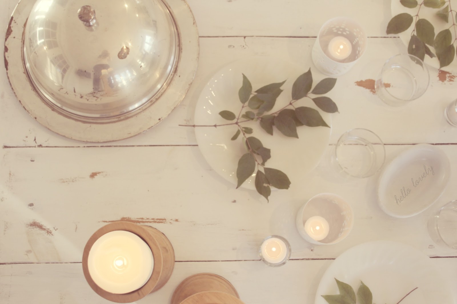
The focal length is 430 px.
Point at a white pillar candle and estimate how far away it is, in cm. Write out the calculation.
Pixel: (120, 262)
Opposite edges: (87, 260), (153, 264)
Size in the image = √((153 − 87)² + (264 − 260)²) = 66 px
Real size ≈ 8.6 cm
Depth = focal length × real size ÷ size in the image = 430 × 8.6 ÷ 66 = 56.0 cm
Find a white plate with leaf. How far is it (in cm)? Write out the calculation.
Pixel: (267, 114)
Opposite edges: (197, 140), (335, 105)
Size in the image = √((335 − 197)² + (140 − 105)²) = 142 px
Real size ≈ 22.1 cm
Depth = focal length × real size ÷ size in the image = 430 × 22.1 ÷ 142 = 66.9 cm
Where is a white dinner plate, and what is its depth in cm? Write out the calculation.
Pixel: (278, 143)
Opposite edges: (202, 90), (319, 158)
Size in the image = √((319 − 202)² + (158 − 90)²) = 135 px
Real size ≈ 21.1 cm
Depth = focal length × real size ÷ size in the image = 430 × 21.1 ÷ 135 = 67.2 cm
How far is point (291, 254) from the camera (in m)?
0.669
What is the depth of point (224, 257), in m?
0.668
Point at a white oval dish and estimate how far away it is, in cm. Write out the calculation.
Pixel: (413, 181)
Opposite edges: (383, 210), (442, 151)
Size in the image = √((442 − 383)² + (210 − 151)²) = 83 px
Real size ≈ 13.1 cm
Depth = focal length × real size ÷ size in the image = 430 × 13.1 ÷ 83 = 67.9 cm
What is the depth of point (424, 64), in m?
0.689
